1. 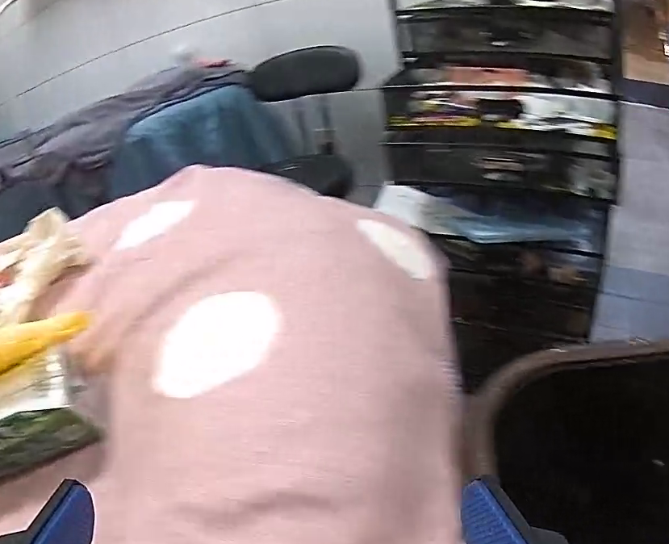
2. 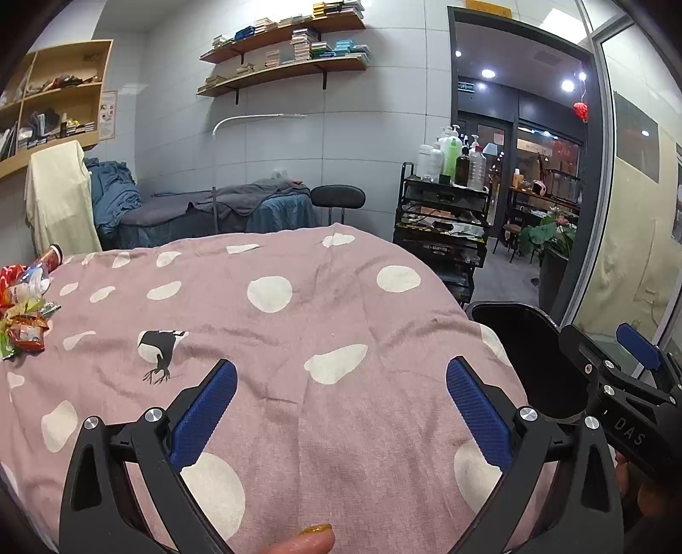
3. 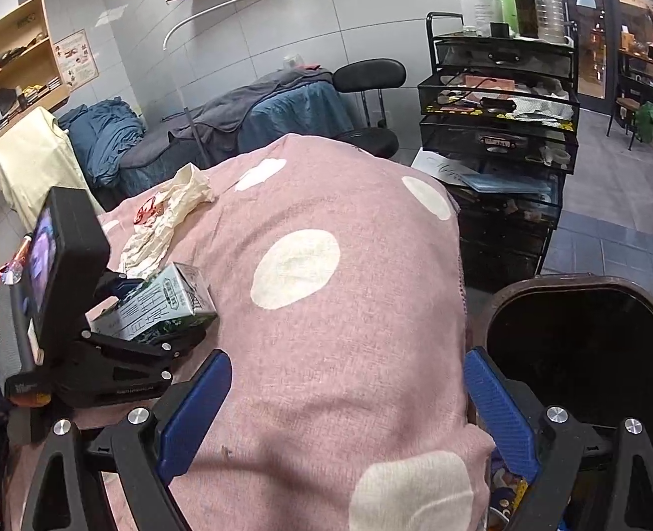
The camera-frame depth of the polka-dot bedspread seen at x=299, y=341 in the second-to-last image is 31 centimetres.
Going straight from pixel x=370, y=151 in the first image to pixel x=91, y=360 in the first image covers 119 centimetres.
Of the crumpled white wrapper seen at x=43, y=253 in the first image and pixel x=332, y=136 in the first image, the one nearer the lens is the crumpled white wrapper seen at x=43, y=253 in the first image.
